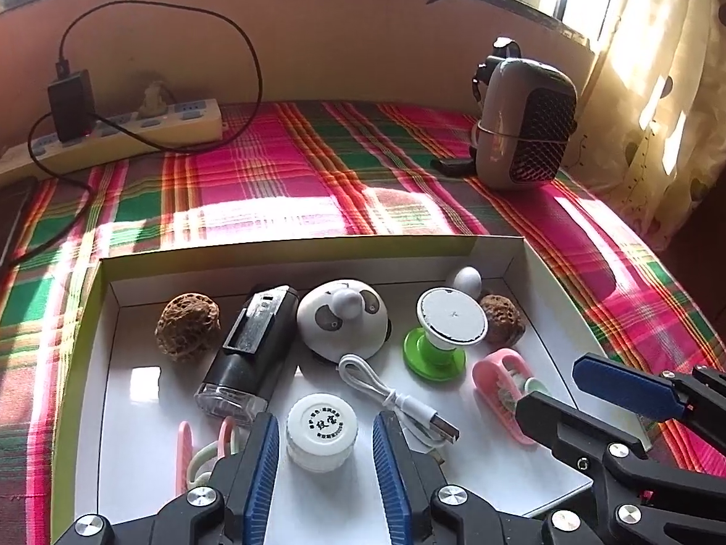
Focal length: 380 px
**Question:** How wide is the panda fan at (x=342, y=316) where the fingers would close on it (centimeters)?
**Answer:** 4.4 centimeters.

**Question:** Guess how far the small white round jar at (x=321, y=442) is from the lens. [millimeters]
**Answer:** 134 millimeters.

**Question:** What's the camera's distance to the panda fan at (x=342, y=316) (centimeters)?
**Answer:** 17.3 centimeters.

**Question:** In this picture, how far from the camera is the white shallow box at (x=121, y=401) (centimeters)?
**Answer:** 15.3 centimeters.

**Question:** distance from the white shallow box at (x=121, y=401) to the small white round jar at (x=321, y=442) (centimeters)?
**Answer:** 9.3 centimeters.

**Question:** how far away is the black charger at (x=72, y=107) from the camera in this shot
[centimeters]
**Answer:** 26.5 centimeters.

